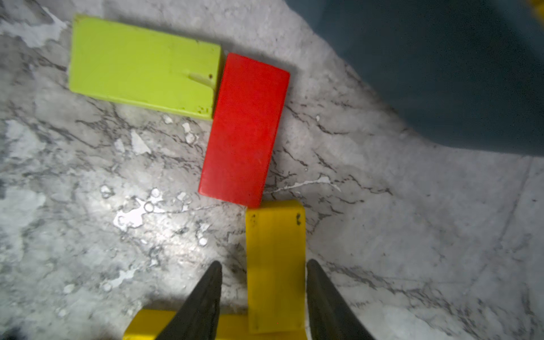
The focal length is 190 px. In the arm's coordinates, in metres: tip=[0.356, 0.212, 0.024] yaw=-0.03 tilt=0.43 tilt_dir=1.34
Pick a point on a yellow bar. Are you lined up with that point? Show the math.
Yellow bar: at (275, 235)
Going straight down, the gripper lands at: (266, 273)
Error right in the picture: about 0.004 m
Error up in the picture: about 0.019 m
Picture right, in the arm's axes = (cos(yaw), sin(yaw)) = (cos(-0.03), sin(-0.03)) = (1.000, -0.030)
Picture up, in the arm's axes = (-sin(yaw), cos(yaw)) = (0.030, 1.000)
Move = error right * picture right + error up * picture up = 0.004 * (1.000, -0.030) + 0.019 * (0.030, 1.000) = (0.005, 0.019) m
Target = tip + move = (0.356, 0.212) + (0.005, 0.019) = (0.361, 0.231) m
Distance to move = sqrt(0.005^2 + 0.019^2) = 0.01965 m
Lined up (within 0.02 m)? 0.01965 < 0.02, so yes
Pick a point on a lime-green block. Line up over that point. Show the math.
Lime-green block: at (144, 67)
Going straight down, the gripper lands at: (266, 273)
Error right in the picture: about -0.054 m
Error up in the picture: about 0.090 m
Picture right, in the arm's axes = (cos(yaw), sin(yaw)) = (cos(-0.03), sin(-0.03)) = (1.000, -0.030)
Picture up, in the arm's axes = (-sin(yaw), cos(yaw)) = (0.030, 1.000)
Move = error right * picture right + error up * picture up = -0.054 * (1.000, -0.030) + 0.090 * (0.030, 1.000) = (-0.051, 0.092) m
Target = tip + move = (0.356, 0.212) + (-0.051, 0.092) = (0.305, 0.304) m
Distance to move = sqrt((-0.051)^2 + 0.092^2) = 0.105 m
Lined up already (within 0.02 m)? 0.105 >= 0.02, so no
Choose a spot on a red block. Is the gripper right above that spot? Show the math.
Red block: at (244, 129)
Going straight down, the gripper lands at: (266, 273)
Error right in the picture: about -0.011 m
Error up in the picture: about 0.066 m
Picture right, in the arm's axes = (cos(yaw), sin(yaw)) = (cos(-0.03), sin(-0.03)) = (1.000, -0.030)
Picture up, in the arm's axes = (-sin(yaw), cos(yaw)) = (0.030, 1.000)
Move = error right * picture right + error up * picture up = -0.011 * (1.000, -0.030) + 0.066 * (0.030, 1.000) = (-0.009, 0.066) m
Target = tip + move = (0.356, 0.212) + (-0.009, 0.066) = (0.347, 0.278) m
Distance to move = sqrt((-0.009)^2 + 0.066^2) = 0.067 m
Lined up (within 0.02 m)? 0.067 >= 0.02, so no
